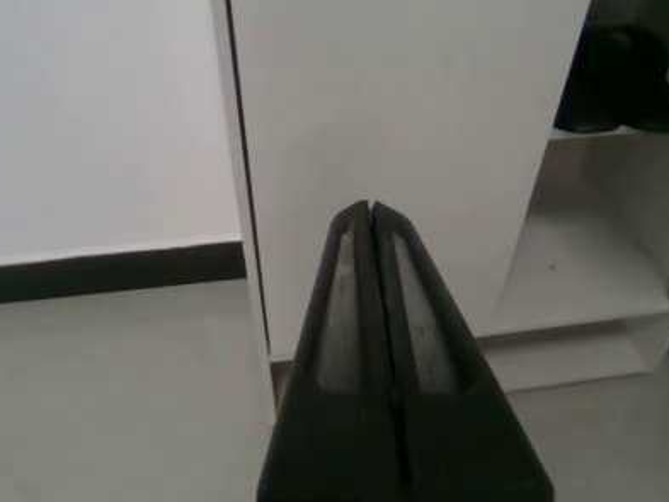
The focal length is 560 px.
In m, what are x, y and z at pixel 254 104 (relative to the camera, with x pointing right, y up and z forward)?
(-0.057, 0.104, 0.392)

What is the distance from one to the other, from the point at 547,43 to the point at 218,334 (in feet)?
1.970

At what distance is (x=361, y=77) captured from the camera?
39.9 centimetres

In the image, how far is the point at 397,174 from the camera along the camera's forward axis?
18.41 inches

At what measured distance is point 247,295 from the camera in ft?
2.883

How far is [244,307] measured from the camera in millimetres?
861

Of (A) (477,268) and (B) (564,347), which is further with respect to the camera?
(B) (564,347)

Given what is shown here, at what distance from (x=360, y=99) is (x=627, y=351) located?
0.618 m

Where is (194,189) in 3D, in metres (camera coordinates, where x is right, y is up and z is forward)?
(-0.201, 0.088, 0.792)

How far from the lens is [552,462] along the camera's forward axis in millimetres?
707

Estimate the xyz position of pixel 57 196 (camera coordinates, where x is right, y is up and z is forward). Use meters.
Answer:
(-0.387, 0.076, 0.761)

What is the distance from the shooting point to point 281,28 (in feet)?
1.183

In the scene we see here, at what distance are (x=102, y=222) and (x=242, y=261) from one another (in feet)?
0.709

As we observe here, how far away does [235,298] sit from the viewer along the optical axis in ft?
2.873

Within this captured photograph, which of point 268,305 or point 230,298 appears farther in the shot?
point 230,298

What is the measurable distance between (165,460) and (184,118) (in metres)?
0.439

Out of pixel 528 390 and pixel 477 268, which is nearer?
pixel 477 268

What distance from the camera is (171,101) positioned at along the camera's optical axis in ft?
2.285

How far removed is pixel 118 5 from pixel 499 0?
43.8 cm

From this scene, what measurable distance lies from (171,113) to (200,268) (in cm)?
26.6

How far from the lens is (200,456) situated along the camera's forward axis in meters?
0.702
